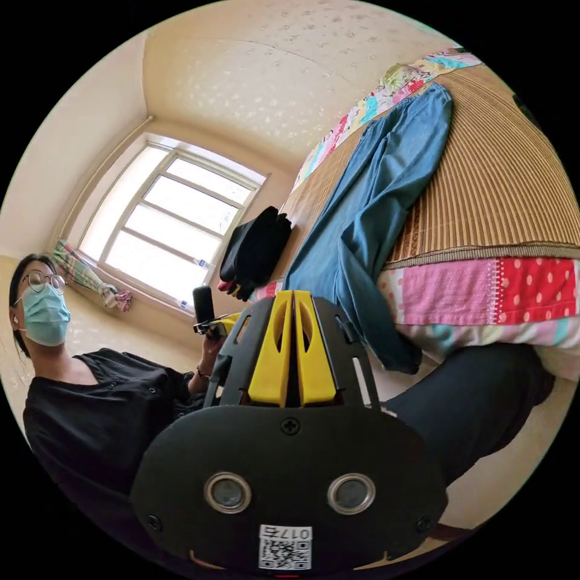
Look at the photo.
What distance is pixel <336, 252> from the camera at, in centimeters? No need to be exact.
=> 37 centimeters
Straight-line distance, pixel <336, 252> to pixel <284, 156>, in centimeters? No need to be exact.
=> 242 centimeters
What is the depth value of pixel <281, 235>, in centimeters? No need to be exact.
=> 85 centimeters
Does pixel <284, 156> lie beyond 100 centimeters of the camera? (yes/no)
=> yes
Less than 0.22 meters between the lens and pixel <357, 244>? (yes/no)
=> no
